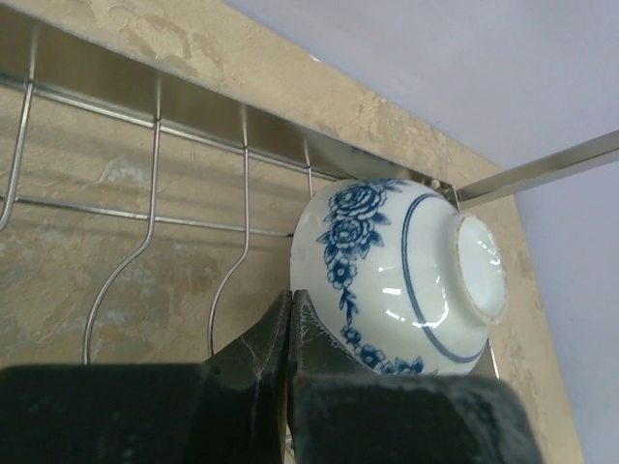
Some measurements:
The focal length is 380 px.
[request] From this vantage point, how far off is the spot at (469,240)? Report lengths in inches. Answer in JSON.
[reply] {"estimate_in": 6.1}
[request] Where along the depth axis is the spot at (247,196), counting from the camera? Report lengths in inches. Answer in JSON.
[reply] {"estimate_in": 8.5}
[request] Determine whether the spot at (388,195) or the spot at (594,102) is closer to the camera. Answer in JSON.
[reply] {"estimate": "spot at (388,195)"}
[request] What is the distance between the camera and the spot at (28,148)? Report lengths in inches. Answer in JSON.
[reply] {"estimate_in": 5.9}
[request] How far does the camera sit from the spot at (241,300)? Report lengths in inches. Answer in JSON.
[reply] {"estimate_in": 7.8}
